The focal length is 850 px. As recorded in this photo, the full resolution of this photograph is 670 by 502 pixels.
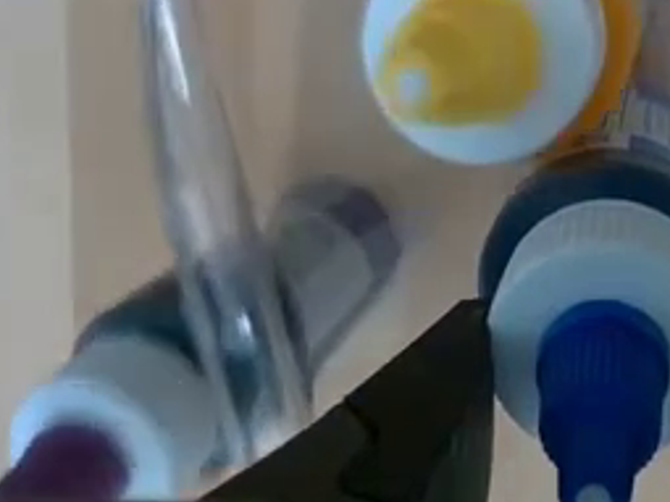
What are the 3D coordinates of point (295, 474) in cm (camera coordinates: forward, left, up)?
(6.5, 0.2, -1.6)

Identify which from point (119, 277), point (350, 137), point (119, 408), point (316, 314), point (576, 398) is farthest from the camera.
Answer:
point (119, 277)

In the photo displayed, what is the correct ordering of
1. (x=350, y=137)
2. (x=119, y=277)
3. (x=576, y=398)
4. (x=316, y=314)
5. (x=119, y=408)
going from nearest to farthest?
(x=576, y=398) → (x=119, y=408) → (x=316, y=314) → (x=350, y=137) → (x=119, y=277)

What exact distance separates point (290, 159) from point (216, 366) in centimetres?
8.3

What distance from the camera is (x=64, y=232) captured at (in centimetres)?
24.8

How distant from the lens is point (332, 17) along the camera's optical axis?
0.660 feet

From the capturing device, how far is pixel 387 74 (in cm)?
9.7

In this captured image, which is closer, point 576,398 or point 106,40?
point 576,398

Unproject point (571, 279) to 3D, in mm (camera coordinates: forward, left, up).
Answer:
(93, -26, -3)

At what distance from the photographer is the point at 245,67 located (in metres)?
0.213

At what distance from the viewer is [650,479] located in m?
0.211

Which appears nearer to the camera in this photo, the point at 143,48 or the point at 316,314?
the point at 316,314

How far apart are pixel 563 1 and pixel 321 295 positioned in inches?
3.96

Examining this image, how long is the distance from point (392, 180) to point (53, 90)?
0.092m

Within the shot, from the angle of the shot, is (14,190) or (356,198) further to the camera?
(14,190)

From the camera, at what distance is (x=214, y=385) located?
144 mm

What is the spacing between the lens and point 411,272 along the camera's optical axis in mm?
215

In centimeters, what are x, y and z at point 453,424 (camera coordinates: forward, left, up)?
(7.2, -1.0, -1.5)

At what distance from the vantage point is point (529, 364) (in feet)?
0.314

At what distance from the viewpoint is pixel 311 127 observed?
21.2 cm

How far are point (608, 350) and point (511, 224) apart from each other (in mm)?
26

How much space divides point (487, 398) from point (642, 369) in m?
0.016

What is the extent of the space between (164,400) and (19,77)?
0.132m
